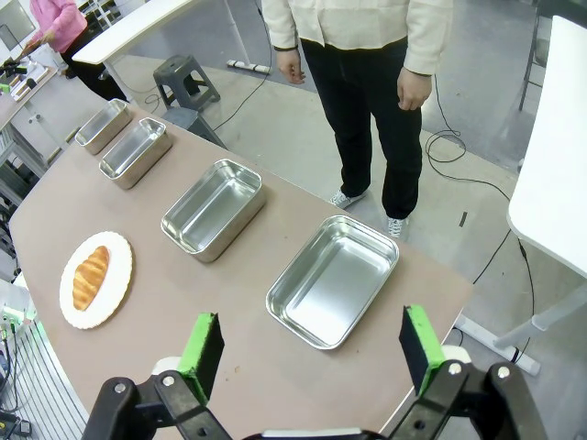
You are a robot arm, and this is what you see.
The estimated depth of the spot at pixel x=323, y=247 from the camera is 52 centimetres.
The distance between the lens and the spot at pixel x=372, y=203 is 162 centimetres.
The spot at pixel x=290, y=376 lies at roughly 45 centimetres from the camera.
